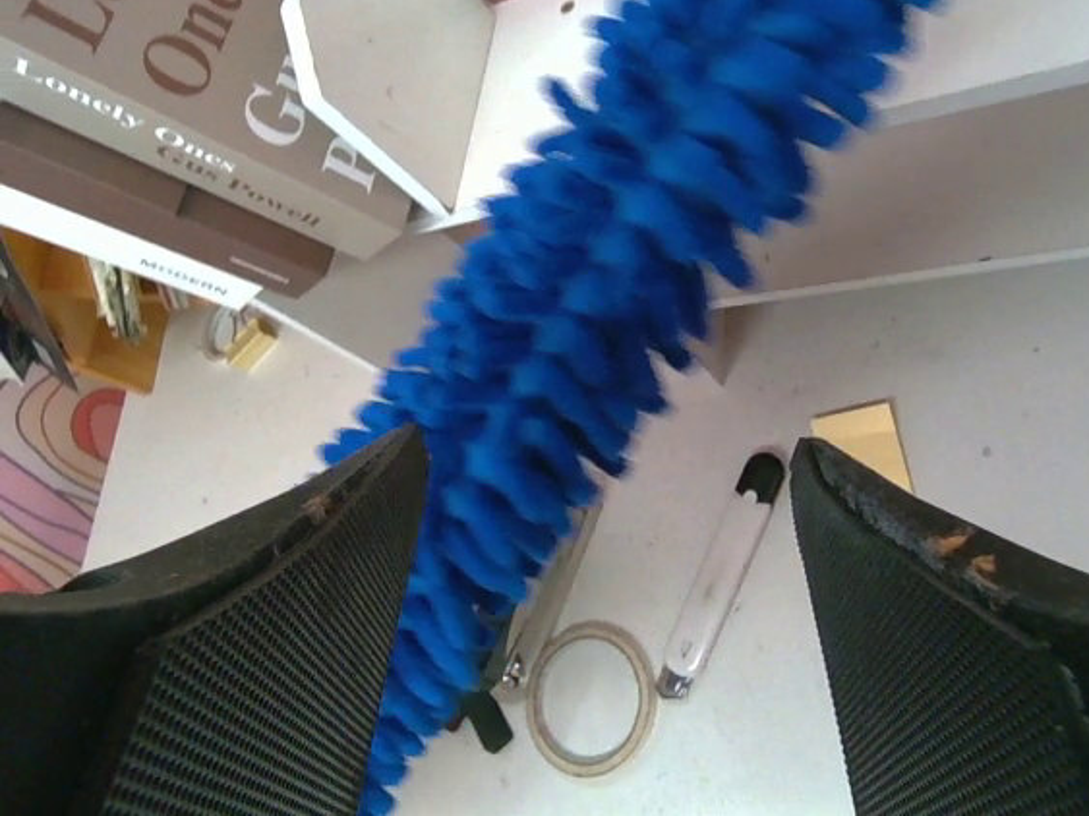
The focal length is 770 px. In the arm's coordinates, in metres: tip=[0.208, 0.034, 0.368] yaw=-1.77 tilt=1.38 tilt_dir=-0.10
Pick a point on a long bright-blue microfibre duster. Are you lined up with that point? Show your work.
Long bright-blue microfibre duster: pixel (759, 24)
Spot straight below the gripper: (897, 656)
Offset right in the image: about 0.040 m (measured parallel to the ground, though from here the point appears left of the landing spot)
Offset up in the image: about 0.091 m
Image right, in the arm's axes = (cos(yaw), sin(yaw)) = (cos(-1.77), sin(-1.77)) = (-0.198, -0.980)
Image up, in the arm's axes = (-sin(yaw), cos(yaw)) = (0.980, -0.198)
Move = offset right * image right + offset up * image up = 0.040 * (-0.198, -0.980) + 0.091 * (0.980, -0.198) = (0.081, -0.057) m
New position = tip + move = (0.208, 0.034) + (0.081, -0.057) = (0.289, -0.023) m
Distance to move = sqrt(0.081^2 + (-0.057)^2) = 0.099 m
Lined up (within 0.02 m)? 0.099 >= 0.02, so no
